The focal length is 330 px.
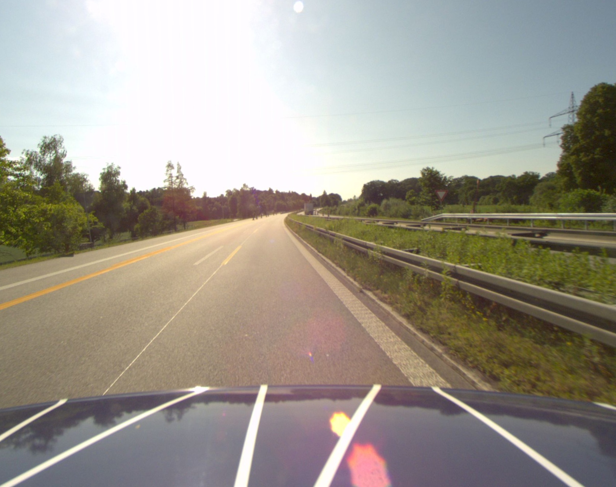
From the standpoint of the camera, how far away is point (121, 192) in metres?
58.3

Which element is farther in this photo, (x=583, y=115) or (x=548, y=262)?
(x=583, y=115)

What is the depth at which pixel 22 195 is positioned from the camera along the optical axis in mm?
13587

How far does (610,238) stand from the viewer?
557 inches

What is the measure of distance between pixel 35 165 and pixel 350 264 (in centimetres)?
4826

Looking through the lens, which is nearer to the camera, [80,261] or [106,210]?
[80,261]

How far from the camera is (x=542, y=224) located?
23796 mm

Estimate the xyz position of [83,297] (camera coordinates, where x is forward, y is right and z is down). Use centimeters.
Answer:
(658, -476, 114)

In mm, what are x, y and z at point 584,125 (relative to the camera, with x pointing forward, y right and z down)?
(73338, 54151, -23925)

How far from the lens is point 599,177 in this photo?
7167 cm

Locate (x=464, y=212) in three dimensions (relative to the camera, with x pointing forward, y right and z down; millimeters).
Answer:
(33907, 14414, -3003)

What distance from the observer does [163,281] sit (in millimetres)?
8072

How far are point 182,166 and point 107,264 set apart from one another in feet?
127

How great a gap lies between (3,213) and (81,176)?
42072 mm

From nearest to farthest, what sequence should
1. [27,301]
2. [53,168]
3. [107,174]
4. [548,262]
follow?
[548,262] < [27,301] < [53,168] < [107,174]

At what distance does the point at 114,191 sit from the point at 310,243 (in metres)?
55.5

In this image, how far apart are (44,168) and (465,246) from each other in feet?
166

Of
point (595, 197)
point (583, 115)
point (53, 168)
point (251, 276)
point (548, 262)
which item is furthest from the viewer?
point (583, 115)

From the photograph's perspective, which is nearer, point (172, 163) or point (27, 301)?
point (27, 301)

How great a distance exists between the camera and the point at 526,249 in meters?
5.34

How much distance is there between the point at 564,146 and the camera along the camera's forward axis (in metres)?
76.7

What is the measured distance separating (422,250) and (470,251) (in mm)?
958

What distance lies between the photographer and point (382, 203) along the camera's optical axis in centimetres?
6551
